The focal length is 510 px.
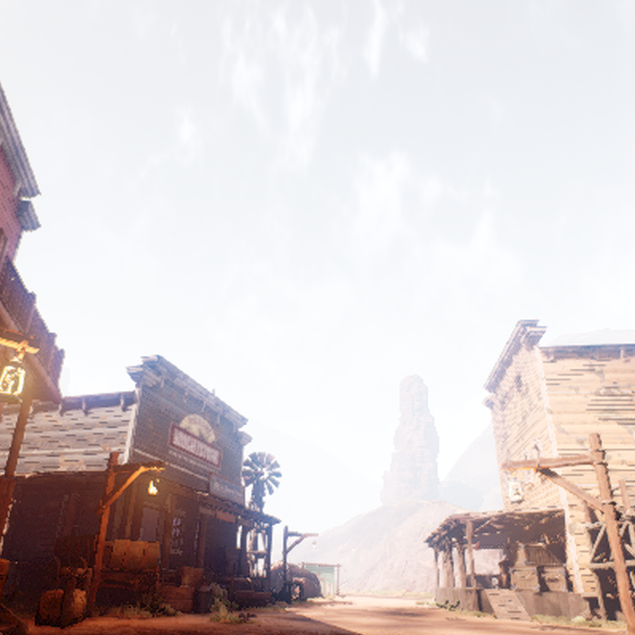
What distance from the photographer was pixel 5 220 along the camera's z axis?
51.2 feet

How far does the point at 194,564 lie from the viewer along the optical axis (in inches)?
785

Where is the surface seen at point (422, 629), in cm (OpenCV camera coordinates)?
(237, 723, 1153)

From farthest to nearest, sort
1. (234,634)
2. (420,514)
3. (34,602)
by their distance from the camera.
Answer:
(420,514) → (34,602) → (234,634)

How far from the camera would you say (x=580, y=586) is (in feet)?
64.3

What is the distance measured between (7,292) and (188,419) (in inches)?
568

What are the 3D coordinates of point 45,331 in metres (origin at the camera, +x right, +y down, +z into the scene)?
(-6.12, 0.34, 10.87)

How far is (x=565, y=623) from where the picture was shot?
15.8m

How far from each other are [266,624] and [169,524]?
7.26 meters

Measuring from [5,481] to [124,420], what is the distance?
7.96 m

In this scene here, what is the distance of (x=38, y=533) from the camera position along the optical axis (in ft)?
56.2

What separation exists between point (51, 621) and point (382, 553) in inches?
2703

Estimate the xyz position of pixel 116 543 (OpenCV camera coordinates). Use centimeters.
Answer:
(-453, 508, 1072)

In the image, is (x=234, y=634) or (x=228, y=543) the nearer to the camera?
(x=234, y=634)

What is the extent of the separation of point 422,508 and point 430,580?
54.1 feet

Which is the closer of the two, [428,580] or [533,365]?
[533,365]

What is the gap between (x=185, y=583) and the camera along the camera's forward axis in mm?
13176

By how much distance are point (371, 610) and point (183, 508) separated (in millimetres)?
8564

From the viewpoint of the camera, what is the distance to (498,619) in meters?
17.1

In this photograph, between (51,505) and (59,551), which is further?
(51,505)

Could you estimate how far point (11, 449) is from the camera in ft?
35.3

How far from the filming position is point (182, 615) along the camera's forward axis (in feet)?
37.9

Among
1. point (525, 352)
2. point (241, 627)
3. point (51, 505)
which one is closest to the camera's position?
point (241, 627)
